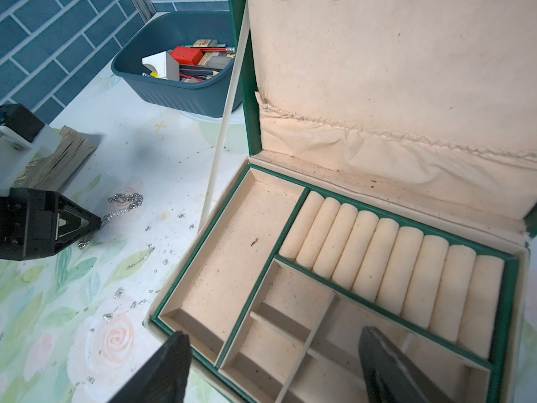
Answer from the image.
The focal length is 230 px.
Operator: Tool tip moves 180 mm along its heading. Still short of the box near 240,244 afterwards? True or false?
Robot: false
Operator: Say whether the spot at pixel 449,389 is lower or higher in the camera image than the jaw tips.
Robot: lower
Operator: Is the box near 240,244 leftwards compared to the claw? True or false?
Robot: true
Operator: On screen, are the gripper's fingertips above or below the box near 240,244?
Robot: below
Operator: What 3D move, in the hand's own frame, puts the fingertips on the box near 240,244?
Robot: 28 mm to the left, then 33 mm down, then 110 mm forward
